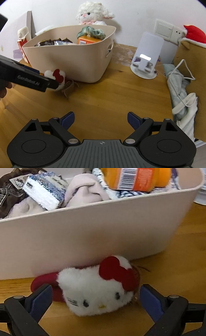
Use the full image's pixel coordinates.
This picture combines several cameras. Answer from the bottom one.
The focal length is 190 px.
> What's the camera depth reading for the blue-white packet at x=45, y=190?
179 mm.
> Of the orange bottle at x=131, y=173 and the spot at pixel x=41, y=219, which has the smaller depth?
The spot at pixel x=41, y=219.
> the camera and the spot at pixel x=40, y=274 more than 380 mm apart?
No.
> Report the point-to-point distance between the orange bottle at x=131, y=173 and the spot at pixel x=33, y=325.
171 mm.
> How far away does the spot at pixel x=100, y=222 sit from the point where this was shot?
145 mm.
